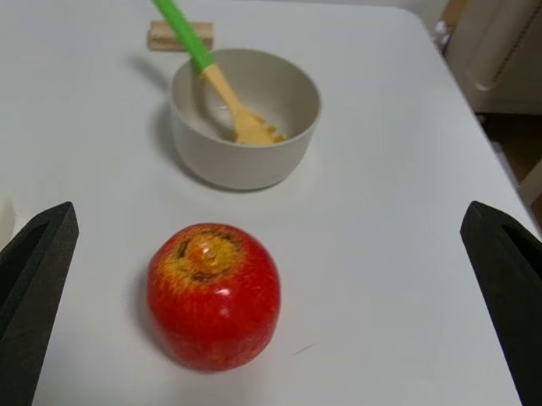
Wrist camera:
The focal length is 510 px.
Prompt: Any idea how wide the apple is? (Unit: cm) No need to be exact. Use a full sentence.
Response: In reality, the apple is 7 centimeters wide.

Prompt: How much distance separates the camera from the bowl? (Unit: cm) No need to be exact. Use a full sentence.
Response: Relative to the camera, the bowl sits at a depth of 36 centimeters.

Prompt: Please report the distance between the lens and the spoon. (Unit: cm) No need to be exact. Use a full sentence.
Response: Along the camera's viewing axis, the spoon is 39 centimeters out.

